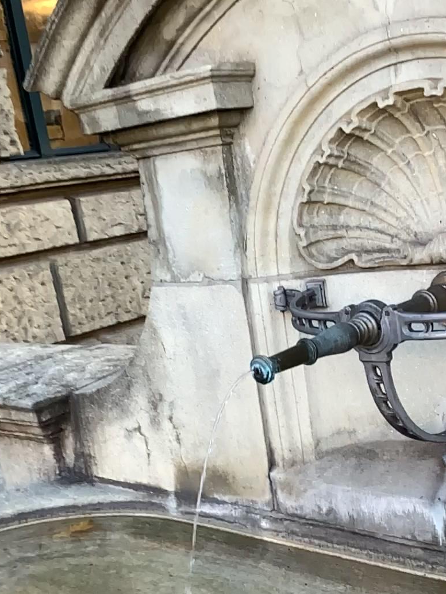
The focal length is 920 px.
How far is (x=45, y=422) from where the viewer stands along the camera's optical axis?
2.70m

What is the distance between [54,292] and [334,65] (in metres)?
3.47

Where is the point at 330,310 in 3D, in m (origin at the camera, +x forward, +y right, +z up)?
(1.78, 0.21, -0.03)

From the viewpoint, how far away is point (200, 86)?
1927 millimetres

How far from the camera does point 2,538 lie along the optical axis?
8.12ft

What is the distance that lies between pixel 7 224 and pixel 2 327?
541 millimetres

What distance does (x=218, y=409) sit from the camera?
2.16 meters

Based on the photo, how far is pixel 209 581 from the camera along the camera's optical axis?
7.24 feet

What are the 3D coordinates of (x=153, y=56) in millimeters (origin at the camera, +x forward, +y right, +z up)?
(2067, -150, 527)

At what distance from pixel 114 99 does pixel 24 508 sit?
3.78ft

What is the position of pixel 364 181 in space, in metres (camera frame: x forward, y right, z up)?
(1.87, 0.29, 0.24)

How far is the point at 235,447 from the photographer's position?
2146 millimetres

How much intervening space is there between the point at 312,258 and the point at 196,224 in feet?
0.98

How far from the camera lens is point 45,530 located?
2.49 m

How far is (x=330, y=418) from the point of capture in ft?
6.56

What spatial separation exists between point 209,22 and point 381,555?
1.18 m

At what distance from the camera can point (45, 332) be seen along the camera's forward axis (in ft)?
16.4
